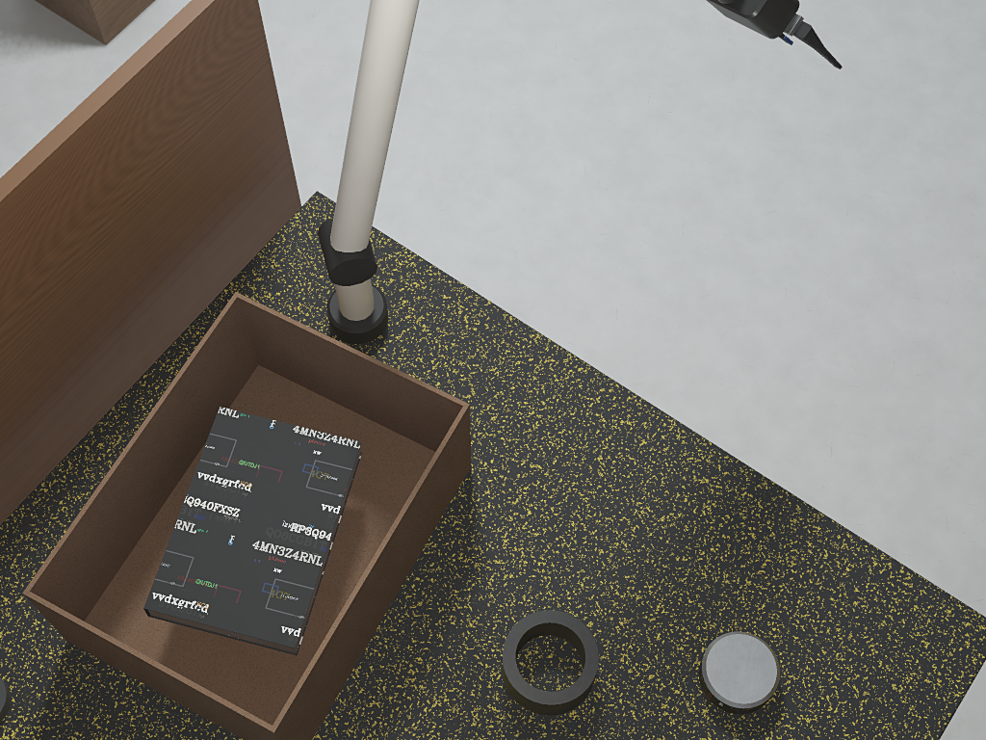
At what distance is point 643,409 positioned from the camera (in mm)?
1720

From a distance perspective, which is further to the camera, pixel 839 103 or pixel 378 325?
pixel 839 103

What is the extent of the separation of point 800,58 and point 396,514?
5.071ft

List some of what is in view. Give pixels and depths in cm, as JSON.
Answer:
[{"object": "can", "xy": [739, 673], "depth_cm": 153.8}]

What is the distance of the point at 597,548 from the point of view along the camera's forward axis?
163.9 cm

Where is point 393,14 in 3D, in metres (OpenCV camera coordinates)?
(-0.090, -0.319, 1.274)

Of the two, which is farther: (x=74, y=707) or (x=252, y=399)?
(x=252, y=399)

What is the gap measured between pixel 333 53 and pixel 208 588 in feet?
5.032

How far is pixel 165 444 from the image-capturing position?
62.54 inches

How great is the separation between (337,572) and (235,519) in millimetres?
146

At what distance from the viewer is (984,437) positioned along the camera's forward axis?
2410 mm

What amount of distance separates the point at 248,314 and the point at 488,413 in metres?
0.313

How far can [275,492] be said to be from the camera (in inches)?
61.42

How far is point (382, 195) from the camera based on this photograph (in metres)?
2.631

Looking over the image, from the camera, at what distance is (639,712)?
61.14 inches

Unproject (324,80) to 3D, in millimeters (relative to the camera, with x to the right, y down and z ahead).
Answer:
(-327, -563, 2752)

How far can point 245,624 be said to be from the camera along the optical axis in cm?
149.2
